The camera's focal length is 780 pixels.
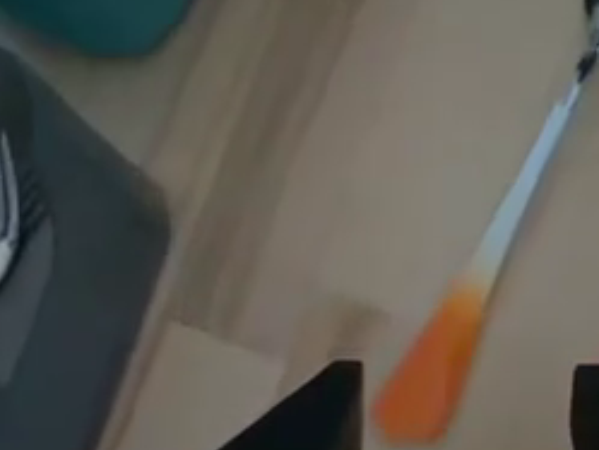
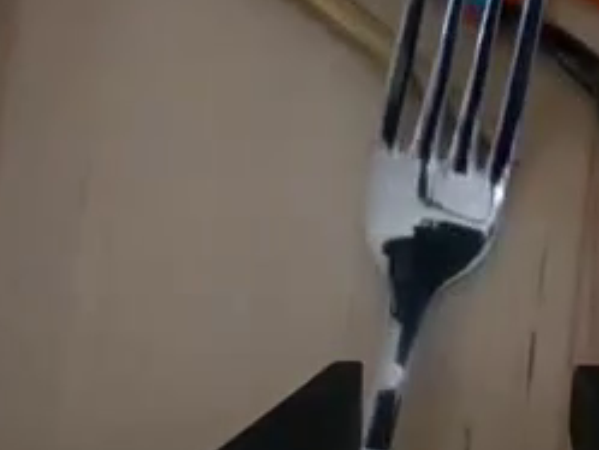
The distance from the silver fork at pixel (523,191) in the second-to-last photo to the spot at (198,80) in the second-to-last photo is 12 cm.
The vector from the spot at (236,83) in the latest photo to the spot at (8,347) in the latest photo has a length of 6 cm.
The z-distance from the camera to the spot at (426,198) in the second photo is 14 cm.
